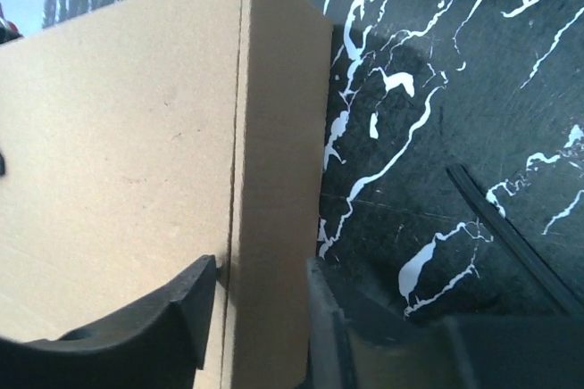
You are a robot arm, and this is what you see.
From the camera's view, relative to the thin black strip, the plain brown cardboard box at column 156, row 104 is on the left.
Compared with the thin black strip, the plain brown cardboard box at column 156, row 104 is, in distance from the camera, farther.
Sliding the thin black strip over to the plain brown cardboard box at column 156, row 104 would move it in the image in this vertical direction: up.
